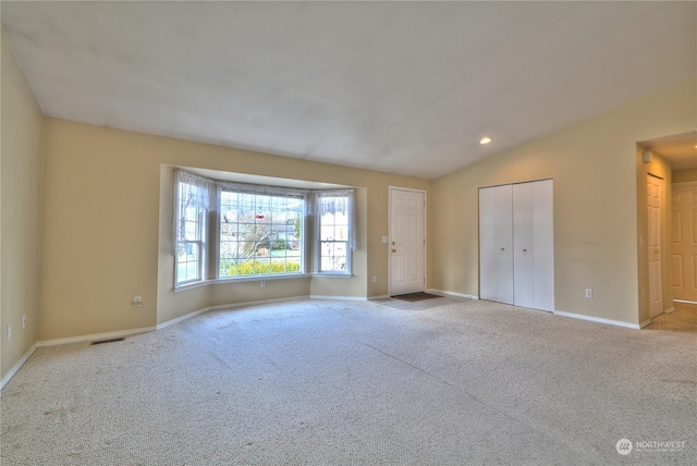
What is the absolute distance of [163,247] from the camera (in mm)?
3889

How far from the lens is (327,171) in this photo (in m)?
5.16

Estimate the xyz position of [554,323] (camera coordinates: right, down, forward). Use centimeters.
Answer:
(271, 119, 406)

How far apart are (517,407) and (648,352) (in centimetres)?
210

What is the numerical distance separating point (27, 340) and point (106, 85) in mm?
2499

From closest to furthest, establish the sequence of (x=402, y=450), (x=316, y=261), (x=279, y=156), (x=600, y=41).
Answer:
(x=402, y=450) < (x=600, y=41) < (x=279, y=156) < (x=316, y=261)

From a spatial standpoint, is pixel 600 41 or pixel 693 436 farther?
pixel 600 41

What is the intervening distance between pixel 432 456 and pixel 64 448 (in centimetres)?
196

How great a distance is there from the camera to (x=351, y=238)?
5488mm

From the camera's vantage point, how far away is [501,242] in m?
5.27

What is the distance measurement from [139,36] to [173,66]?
1.12ft

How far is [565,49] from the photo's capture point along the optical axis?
284cm

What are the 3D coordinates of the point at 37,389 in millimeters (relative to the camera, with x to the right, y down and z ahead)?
(-2311, 1161, 2301)

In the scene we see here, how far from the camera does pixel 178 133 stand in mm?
3773

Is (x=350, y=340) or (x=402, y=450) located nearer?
(x=402, y=450)

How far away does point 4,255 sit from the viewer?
2.40 meters

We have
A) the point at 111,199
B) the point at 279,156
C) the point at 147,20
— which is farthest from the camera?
the point at 279,156

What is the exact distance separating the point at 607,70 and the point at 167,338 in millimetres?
5529

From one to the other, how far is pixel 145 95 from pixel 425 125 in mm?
3193

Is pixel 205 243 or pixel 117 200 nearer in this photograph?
pixel 117 200

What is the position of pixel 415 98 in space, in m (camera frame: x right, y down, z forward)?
(0.75, -1.51, 3.46)

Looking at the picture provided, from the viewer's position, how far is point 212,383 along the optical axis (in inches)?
94.7

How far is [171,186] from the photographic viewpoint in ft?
13.1
